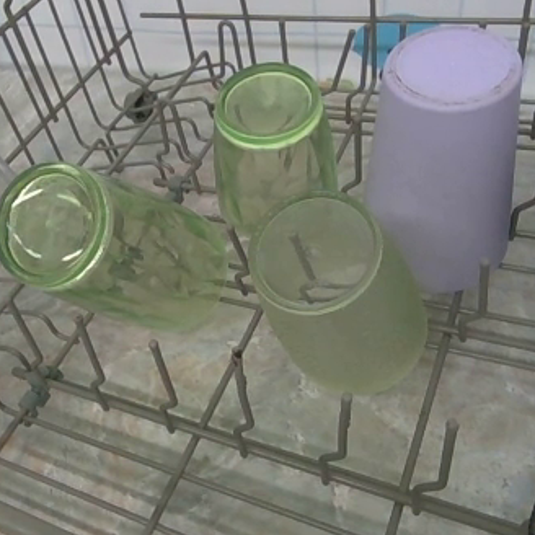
1. If a pan meant to centre the lilac tumbler went the right way but far too far, which edge of the view would the lilac tumbler drift toward, right or left? Format: JSON
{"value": "left"}
2. If the lilac tumbler is the target, which direction of camera turn would correct the aim, left or right? Format: JSON
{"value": "right"}
